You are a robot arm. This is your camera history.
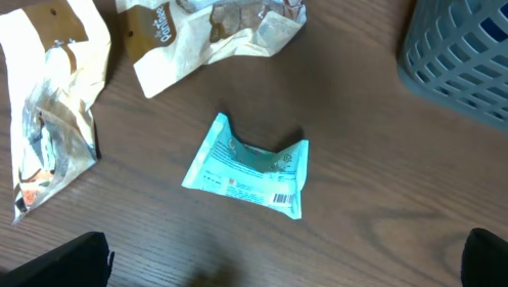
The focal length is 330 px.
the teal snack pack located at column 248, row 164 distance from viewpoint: 338 mm
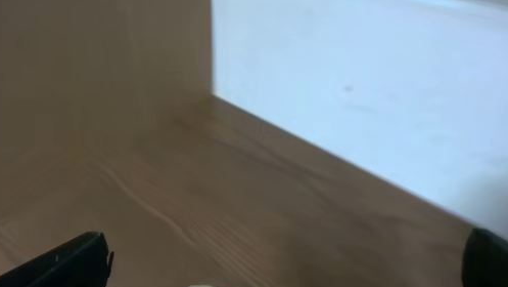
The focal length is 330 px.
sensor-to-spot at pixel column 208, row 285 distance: 501 mm
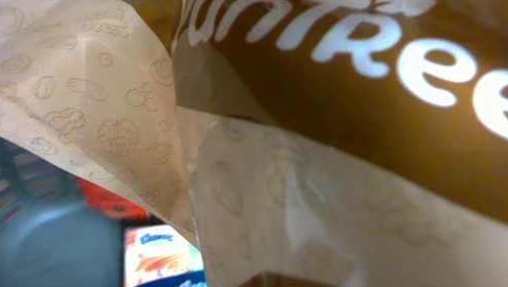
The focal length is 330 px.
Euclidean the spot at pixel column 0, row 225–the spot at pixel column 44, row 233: 36 mm
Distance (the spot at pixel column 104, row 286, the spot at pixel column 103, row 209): 70 mm
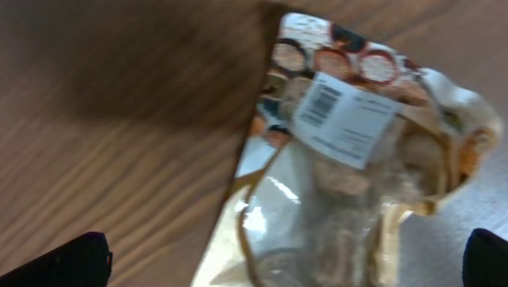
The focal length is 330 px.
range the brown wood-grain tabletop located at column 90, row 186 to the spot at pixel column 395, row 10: 217 mm
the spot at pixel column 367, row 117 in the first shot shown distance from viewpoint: 401 mm
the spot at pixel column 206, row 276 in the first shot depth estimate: 353 mm
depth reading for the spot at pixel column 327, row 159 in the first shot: 387 mm
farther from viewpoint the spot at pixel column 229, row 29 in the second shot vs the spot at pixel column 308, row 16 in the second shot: the spot at pixel column 229, row 29 in the second shot
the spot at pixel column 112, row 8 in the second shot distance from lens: 564 mm
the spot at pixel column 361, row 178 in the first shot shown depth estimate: 387 mm
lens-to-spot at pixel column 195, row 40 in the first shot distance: 352 mm
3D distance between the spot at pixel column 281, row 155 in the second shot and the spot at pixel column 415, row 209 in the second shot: 285 mm
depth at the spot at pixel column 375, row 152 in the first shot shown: 394 mm
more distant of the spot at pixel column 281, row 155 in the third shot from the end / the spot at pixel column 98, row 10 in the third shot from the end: the spot at pixel column 281, row 155 in the third shot from the end
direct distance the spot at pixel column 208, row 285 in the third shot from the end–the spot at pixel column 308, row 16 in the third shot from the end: 491 mm
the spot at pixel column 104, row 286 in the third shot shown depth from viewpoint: 312 mm
